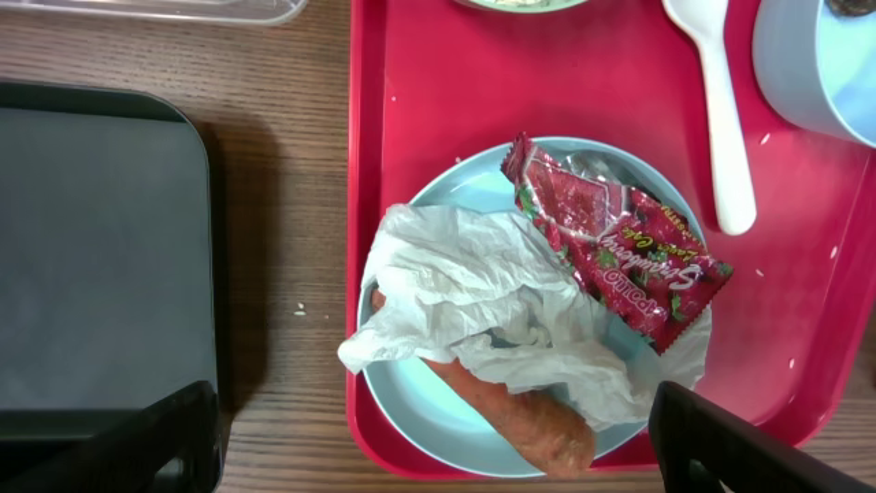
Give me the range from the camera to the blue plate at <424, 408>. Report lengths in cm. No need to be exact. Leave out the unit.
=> 24
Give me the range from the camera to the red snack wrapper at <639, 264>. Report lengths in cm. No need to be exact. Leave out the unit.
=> 22
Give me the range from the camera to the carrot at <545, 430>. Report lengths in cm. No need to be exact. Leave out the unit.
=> 22
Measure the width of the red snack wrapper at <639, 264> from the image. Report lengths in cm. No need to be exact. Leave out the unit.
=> 5
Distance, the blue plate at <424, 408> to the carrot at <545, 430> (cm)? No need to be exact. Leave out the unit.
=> 6
